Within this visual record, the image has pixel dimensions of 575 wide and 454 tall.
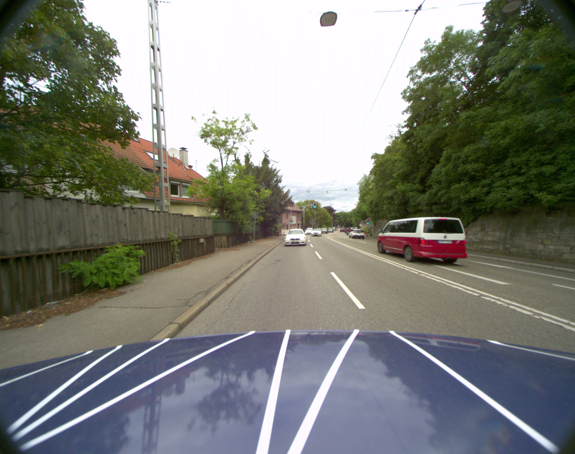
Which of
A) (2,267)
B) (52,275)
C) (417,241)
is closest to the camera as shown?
(2,267)

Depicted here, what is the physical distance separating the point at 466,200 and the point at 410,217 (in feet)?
29.4

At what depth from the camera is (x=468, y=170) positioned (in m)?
11.7

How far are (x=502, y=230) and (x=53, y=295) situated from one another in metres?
18.0

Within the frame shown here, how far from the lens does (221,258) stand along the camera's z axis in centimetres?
984

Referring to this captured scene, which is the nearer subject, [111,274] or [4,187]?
[111,274]

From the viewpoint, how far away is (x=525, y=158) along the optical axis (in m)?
9.08

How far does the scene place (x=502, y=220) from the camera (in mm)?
11251

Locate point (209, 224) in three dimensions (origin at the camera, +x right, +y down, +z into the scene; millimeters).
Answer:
(-4225, -281, 10742)

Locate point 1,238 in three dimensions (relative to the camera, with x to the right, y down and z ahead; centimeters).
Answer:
(-446, 14, 313)

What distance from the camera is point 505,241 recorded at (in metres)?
11.0

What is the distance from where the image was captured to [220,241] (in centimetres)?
1312

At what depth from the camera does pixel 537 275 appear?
7.85 metres

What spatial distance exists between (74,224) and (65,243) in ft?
1.41

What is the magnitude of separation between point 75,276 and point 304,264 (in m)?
7.70

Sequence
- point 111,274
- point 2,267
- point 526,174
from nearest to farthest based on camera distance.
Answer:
point 2,267
point 111,274
point 526,174

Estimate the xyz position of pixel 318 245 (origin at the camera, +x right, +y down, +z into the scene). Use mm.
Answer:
(3060, 1601, 20600)

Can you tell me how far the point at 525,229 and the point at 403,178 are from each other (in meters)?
11.1

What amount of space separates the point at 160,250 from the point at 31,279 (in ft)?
11.0

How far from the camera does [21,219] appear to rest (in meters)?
3.38

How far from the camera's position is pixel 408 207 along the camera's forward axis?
65.9ft

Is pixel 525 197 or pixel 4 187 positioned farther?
pixel 525 197

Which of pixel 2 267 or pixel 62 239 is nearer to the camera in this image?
pixel 2 267
